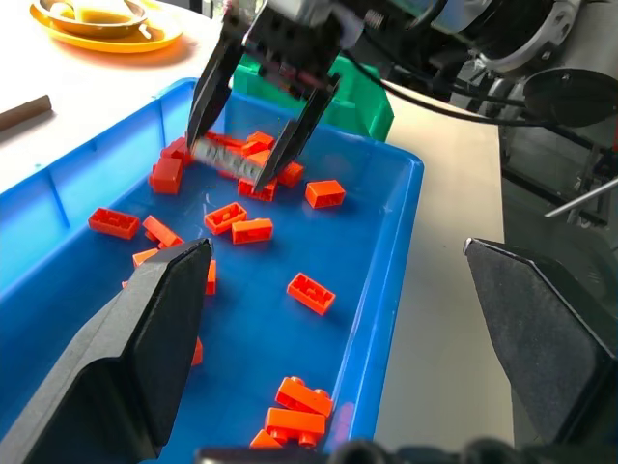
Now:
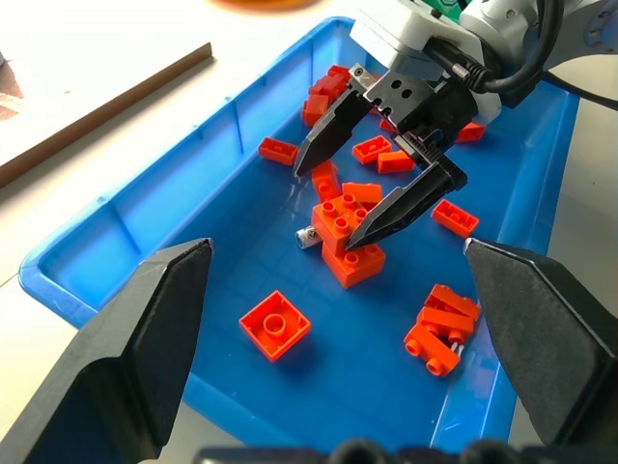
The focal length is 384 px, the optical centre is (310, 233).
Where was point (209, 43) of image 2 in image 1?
[46, 96]
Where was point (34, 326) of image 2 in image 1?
out of view
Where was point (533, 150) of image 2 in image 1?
[391, 214]
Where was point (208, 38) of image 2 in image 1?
[47, 90]
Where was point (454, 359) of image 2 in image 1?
out of view
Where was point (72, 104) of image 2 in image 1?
out of view
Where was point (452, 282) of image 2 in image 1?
[307, 369]
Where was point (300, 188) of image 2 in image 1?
hidden
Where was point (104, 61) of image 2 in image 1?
out of view
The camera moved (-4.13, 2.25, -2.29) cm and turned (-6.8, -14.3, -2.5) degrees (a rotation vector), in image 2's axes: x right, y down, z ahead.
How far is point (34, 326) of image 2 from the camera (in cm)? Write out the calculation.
Same point in image 1: out of view, so can't triangulate
Depth by eye: about 21.4 cm
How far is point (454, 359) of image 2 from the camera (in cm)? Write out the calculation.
Same point in image 1: out of view, so can't triangulate
Depth by eye: about 20.8 cm
